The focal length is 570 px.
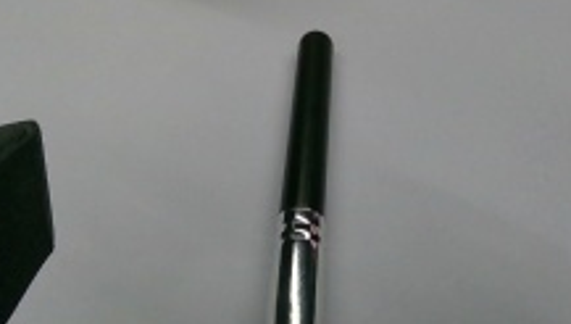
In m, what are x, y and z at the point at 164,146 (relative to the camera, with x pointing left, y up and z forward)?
(0.037, 0.005, 0.173)

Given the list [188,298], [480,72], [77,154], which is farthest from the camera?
[480,72]

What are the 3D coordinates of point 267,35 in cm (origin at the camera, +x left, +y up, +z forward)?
(0.7, 4.6, 20.5)

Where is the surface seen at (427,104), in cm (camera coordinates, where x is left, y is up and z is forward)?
(-4.6, 1.9, 18.7)

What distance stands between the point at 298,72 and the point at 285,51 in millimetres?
22

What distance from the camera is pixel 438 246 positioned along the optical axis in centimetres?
15.5

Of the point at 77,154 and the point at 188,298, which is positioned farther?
the point at 77,154

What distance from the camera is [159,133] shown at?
176mm

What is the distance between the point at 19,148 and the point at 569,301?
0.13 m

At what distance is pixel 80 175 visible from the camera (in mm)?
166

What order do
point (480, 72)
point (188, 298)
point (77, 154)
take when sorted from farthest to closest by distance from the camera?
1. point (480, 72)
2. point (77, 154)
3. point (188, 298)

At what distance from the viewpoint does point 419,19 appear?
21.3 centimetres

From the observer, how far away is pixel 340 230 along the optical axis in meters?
0.16

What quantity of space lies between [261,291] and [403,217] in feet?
0.15

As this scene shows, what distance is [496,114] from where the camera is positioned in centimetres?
18.4

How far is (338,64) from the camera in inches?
7.74

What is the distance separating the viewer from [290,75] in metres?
0.19

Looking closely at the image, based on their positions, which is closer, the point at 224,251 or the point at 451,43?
the point at 224,251

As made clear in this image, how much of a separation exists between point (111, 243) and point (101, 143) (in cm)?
3.5

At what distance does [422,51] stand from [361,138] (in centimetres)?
4.8

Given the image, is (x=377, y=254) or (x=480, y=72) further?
(x=480, y=72)

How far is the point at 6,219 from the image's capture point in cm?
7.5

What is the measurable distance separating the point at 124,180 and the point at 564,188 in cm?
12.7
